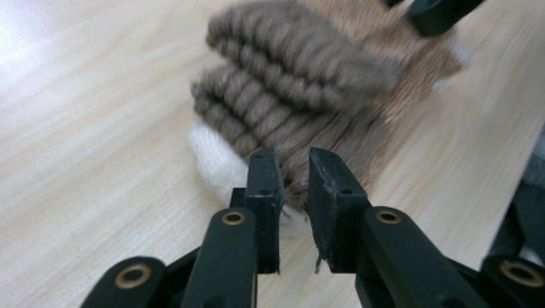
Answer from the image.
Input: camera to the point at (213, 238) distance pls
A. 14 mm
B. 63 mm
C. 29 mm
Output: B
Input: What's the z-distance of the ribbed cuff at (300, 79) from the camera?
A. 163 mm
B. 106 mm
C. 45 mm
D. 69 mm
Output: B
Input: Which sits further from the lens, the point at (60, 123) or the point at (208, 83)?
A. the point at (208, 83)
B. the point at (60, 123)
Output: B
Input: depth check: the point at (134, 94) beyond the point at (9, 160)?
A. Yes
B. No
Output: A
Input: distance from camera to the point at (8, 253)?
A. 125 mm
B. 198 mm
Output: A
